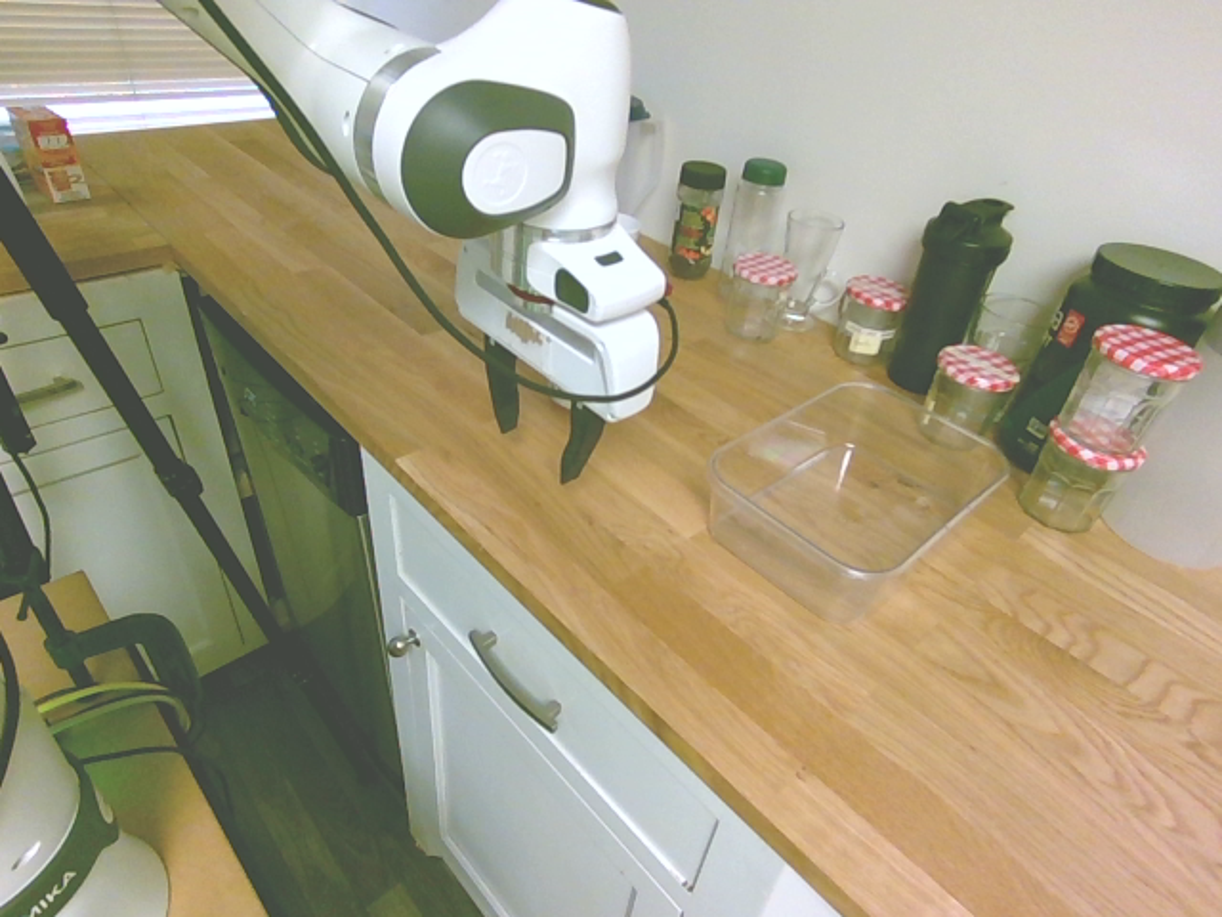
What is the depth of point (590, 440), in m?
0.60
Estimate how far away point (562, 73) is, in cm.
42.1
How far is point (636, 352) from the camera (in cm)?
50.9
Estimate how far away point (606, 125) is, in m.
0.46
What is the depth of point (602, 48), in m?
0.43
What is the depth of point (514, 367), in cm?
63.5
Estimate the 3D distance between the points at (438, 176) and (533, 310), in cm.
17.5
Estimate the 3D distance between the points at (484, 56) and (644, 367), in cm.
21.5
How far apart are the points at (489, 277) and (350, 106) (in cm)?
18.7
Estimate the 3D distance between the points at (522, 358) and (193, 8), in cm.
32.6
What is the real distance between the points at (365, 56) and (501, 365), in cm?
26.2
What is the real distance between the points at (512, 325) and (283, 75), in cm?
22.3
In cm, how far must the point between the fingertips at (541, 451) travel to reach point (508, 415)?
4.4
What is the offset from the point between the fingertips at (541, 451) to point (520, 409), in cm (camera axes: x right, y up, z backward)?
-2.0, 3.8, -1.4
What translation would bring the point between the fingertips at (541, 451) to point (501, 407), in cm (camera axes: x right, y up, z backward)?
-3.5, 3.8, 0.2
